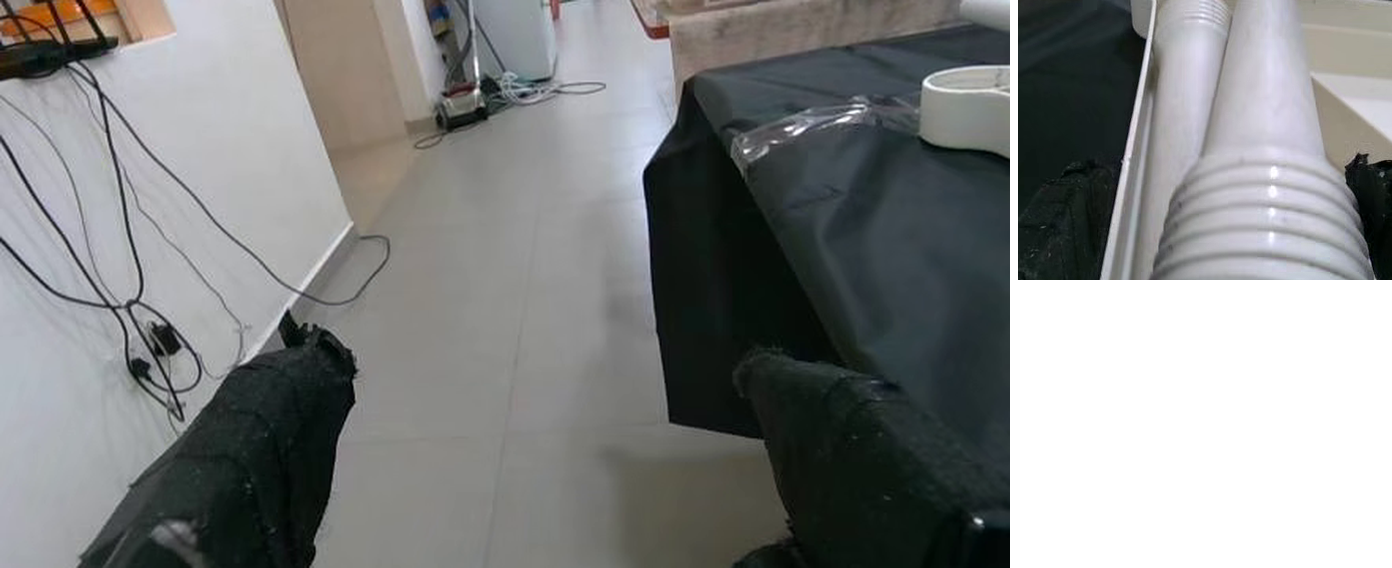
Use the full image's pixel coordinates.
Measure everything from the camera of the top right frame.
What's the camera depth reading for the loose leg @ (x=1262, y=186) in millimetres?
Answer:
I'd estimate 70 mm.
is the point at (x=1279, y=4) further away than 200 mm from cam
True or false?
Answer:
False
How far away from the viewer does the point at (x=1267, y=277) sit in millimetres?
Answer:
62 mm from the camera.
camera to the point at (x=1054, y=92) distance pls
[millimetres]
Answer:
It's roughly 207 mm from the lens.
